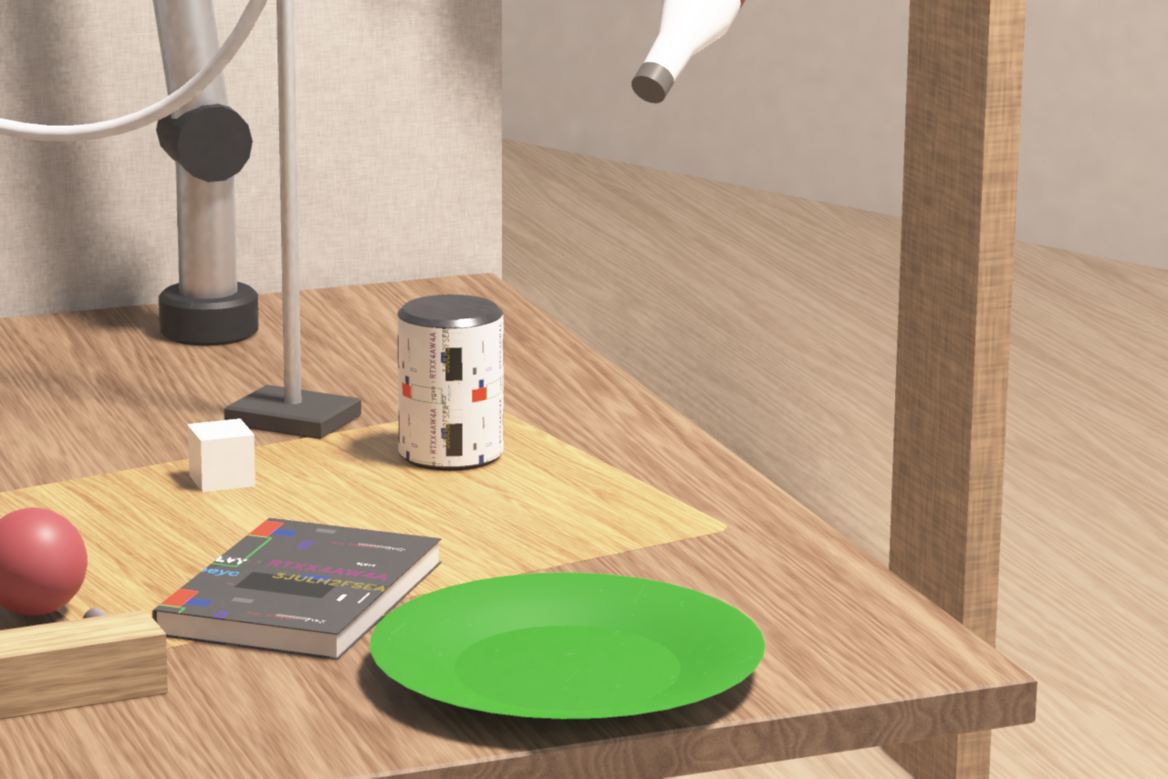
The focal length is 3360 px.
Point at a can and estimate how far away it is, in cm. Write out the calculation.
Position in the image: (450, 382)
Endpoints: (449, 295), (449, 470)
Size in pixels = 470 − 295 = 175 px
Real size ≈ 12.4 cm
Distance from the camera = focal length × real size / size in pixels = 3360 × 12.4 / 175 = 238.1 cm
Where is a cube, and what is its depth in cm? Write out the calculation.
Position in the image: (221, 455)
Endpoints: (220, 422), (222, 489)
Size in pixels = √((222 − 220)² + (489 − 422)²) = 67 px
Real size ≈ 4.7 cm
Distance from the camera = focal length × real size / size in pixels = 3360 × 4.7 / 67 = 235.7 cm
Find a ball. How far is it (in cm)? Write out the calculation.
Position in the image: (39, 561)
Endpoints: (43, 509), (43, 613)
Size in pixels = 613 − 509 = 104 px
Real size ≈ 6.4 cm
Distance from the camera = focal length × real size / size in pixels = 3360 × 6.4 / 104 = 206.8 cm
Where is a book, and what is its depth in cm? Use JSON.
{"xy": [298, 588], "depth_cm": 207.9}
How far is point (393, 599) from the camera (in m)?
2.099
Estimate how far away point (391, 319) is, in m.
2.715
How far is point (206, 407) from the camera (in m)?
2.489
